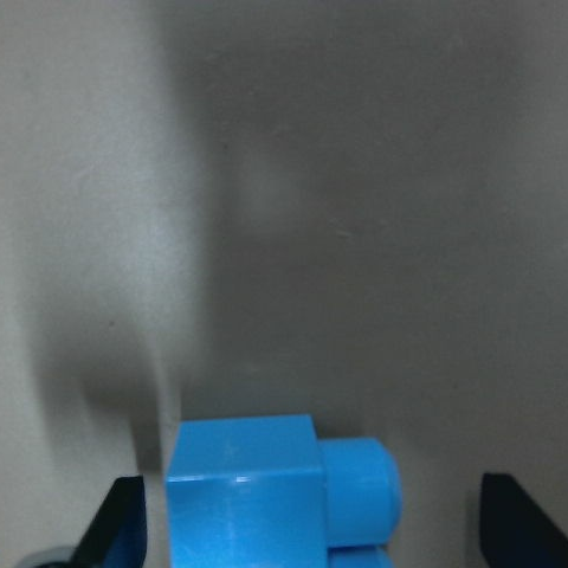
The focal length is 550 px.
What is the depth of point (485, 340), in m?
0.155
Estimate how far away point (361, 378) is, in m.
0.156
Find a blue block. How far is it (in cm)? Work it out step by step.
Location: (263, 494)
Edges: (167, 491), (399, 491)
Apparent size = 399 - 167 = 232 px
Real size ≈ 5.7 cm
Depth = focal length · real size / apparent size = 550 · 5.7 / 232 = 13.5 cm
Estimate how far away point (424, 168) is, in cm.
14.4
